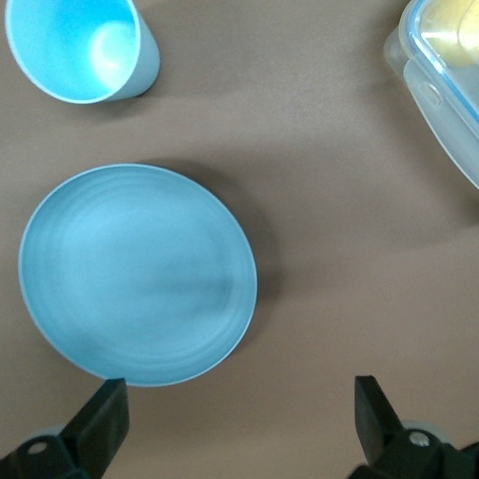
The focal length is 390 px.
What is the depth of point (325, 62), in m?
0.300
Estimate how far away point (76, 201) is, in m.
0.322
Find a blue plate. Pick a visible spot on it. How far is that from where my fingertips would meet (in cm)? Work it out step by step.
Where the fingertips would meet: pixel (242, 381), depth ≈ 16.4 cm
Blue plate: pixel (137, 273), depth ≈ 34.5 cm
Forward = object depth − fingertip depth = 34.5 − 16.4 = 18.1 cm
Right of the fingertips ≈ -10.6 cm
Down from the fingertips ≈ -3.0 cm
Total distance = √(forward² + right² + down²) = √(18.1² + (-10.6)² + (-3.0)²) = 21.2 cm
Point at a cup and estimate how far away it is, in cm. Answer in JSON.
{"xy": [81, 48], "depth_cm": 28.6}
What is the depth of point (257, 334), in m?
0.362
